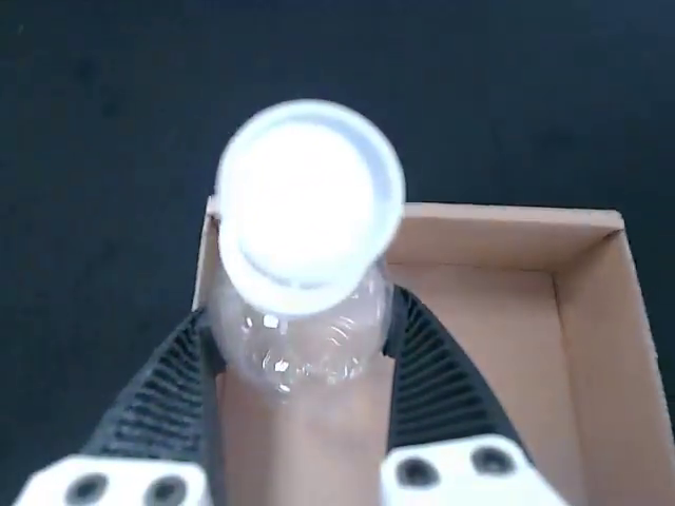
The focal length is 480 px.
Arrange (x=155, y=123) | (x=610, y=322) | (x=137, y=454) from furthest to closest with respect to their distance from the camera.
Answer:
(x=155, y=123)
(x=610, y=322)
(x=137, y=454)

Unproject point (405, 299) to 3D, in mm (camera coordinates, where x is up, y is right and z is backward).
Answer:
(-14, 19, -121)

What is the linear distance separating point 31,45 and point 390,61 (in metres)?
0.185

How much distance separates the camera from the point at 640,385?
16.2 cm

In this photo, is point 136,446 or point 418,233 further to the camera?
point 418,233

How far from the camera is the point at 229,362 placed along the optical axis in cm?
11.5

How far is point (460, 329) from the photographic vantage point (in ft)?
0.663

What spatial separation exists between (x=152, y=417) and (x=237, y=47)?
20.6 centimetres

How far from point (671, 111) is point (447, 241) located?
157 millimetres

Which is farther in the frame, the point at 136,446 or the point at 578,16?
the point at 578,16

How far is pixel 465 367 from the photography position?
0.329 ft

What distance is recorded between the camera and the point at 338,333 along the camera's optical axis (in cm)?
10.9

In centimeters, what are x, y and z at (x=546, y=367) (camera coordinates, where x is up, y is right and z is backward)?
(-5.0, 8.9, -19.9)

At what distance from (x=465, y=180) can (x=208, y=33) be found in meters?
0.152

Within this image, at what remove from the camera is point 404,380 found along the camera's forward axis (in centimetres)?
10.1

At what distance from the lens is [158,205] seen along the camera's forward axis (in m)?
0.221

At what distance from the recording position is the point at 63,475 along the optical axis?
0.076m
